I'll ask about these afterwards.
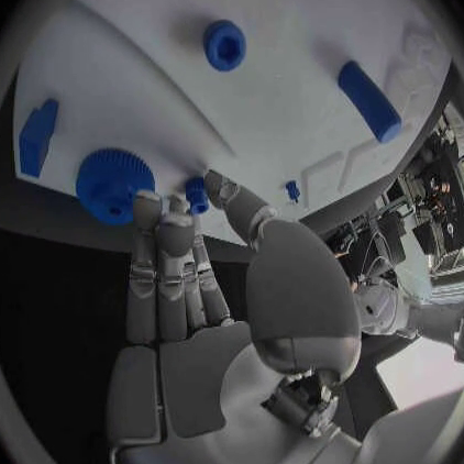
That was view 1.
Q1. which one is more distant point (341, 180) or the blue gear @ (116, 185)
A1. Point (341, 180)

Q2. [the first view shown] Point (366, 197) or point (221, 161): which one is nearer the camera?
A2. Point (221, 161)

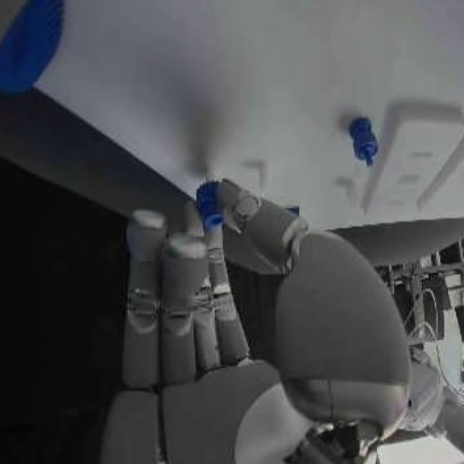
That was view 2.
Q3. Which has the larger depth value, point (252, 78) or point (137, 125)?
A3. Point (137, 125)

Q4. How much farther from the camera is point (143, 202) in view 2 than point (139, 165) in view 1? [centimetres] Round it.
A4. 11 cm

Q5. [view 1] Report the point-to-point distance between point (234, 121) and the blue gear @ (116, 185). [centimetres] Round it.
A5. 8 cm

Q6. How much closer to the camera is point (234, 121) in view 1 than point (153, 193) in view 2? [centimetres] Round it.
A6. 10 cm

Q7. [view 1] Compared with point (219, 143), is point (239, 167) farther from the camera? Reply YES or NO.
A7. YES

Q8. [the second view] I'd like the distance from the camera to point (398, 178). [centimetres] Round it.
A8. 10 cm

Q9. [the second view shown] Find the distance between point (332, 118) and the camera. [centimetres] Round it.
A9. 8 cm

